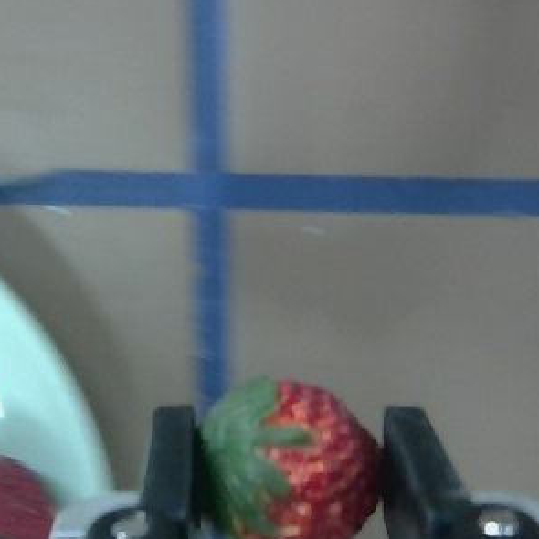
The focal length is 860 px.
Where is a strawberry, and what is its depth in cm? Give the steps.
Position in the image: (291, 457)
Edges: (217, 403), (352, 537)
Apparent span = √((352 - 217)² + (537 - 403)²) = 190 px
Physical span ≈ 3.2 cm
Depth = focal length · physical span / apparent span = 860 · 3.2 / 190 = 14.5 cm
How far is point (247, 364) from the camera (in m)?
0.235
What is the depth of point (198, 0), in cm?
21.3
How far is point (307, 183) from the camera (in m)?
0.224
